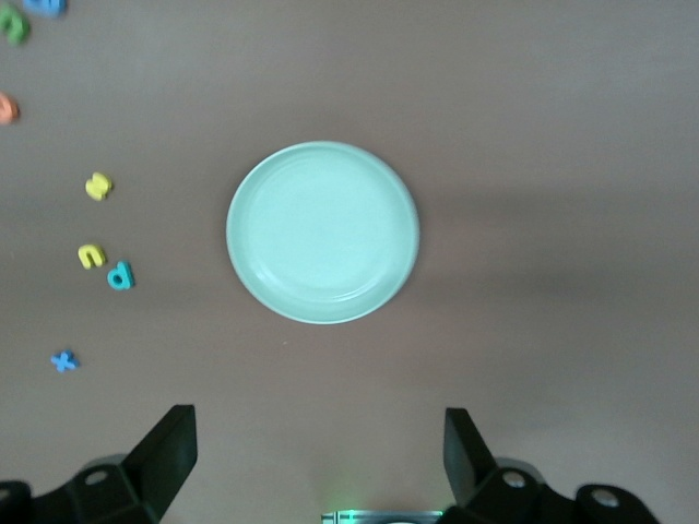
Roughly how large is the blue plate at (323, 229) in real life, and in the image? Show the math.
Actual span ≈ 20.2 cm
Opposite edges: (226, 233), (418, 233)
Span in the image = 418 - 226 = 192 px
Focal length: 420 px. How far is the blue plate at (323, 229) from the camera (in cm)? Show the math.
Distance = focal length · actual span / span in the image = 420 · 20.2 / 192 = 44.2 cm
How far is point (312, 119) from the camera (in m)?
0.43
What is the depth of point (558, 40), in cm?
40.0
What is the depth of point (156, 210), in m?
0.46
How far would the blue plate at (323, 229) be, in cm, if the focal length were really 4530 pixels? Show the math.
Distance = focal length · actual span / span in the image = 4530 · 20.2 / 192 = 476.6 cm
